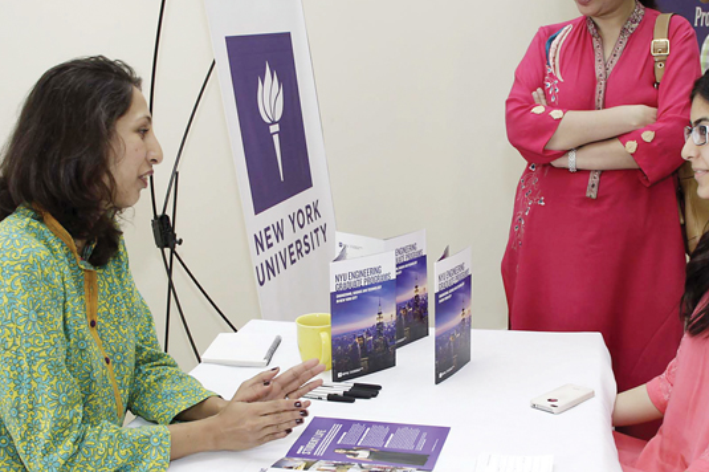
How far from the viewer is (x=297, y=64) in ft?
8.87

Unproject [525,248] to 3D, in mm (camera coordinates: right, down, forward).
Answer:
(454, 34, 2180)

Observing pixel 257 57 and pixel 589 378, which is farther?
pixel 257 57

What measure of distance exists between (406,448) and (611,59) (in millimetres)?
1216

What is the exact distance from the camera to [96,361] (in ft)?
4.62

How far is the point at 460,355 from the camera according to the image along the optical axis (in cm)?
162

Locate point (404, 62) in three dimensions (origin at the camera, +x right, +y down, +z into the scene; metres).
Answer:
(0.20, -0.67, 3.27)

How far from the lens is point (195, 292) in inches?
115

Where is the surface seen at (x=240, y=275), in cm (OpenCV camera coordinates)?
(-40, 14, 299)

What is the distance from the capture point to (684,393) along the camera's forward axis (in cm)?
149

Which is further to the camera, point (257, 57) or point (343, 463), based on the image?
point (257, 57)

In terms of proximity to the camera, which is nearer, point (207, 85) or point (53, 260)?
point (53, 260)

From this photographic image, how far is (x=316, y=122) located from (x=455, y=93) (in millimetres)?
827

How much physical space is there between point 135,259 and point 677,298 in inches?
67.4

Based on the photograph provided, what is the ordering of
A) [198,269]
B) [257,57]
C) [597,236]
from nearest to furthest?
[597,236] → [257,57] → [198,269]

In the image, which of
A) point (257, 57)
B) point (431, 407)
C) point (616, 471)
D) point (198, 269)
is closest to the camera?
point (616, 471)

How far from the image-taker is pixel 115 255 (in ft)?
5.05

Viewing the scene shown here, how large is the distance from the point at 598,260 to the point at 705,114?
2.33 ft

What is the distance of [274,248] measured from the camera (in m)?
2.48

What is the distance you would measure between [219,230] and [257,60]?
704 mm

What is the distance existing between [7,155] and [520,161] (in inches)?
96.7

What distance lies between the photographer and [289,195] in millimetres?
2583

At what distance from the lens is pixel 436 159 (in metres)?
3.40
